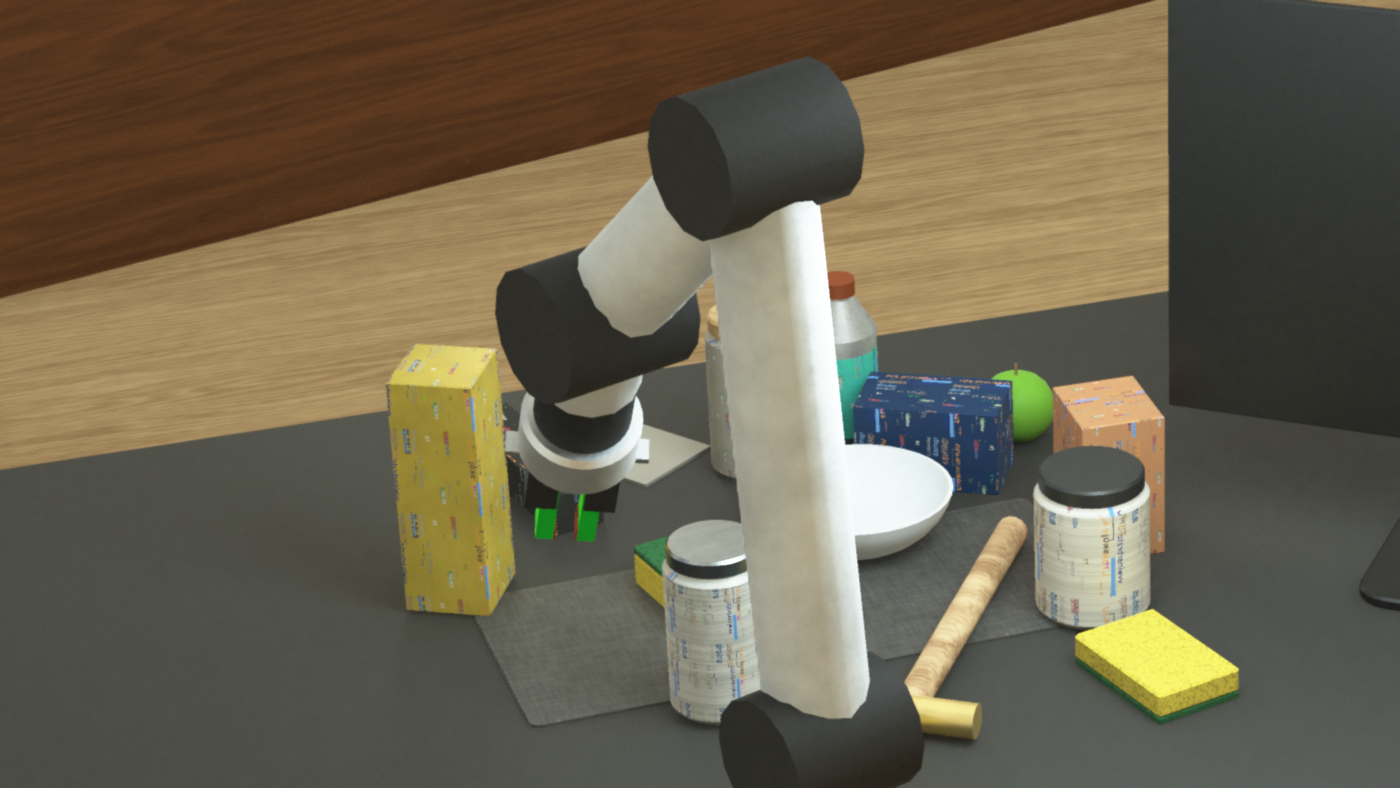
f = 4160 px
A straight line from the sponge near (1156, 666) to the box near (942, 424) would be 0.38m long.
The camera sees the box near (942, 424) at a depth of 3.42m.
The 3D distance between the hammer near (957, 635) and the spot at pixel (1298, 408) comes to 0.34m.
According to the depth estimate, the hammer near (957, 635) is 3.18m from the camera.
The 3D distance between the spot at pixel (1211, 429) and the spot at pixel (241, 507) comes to 0.82m.
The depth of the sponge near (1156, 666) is 3.12m.
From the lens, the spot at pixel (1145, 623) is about 3.18m away.
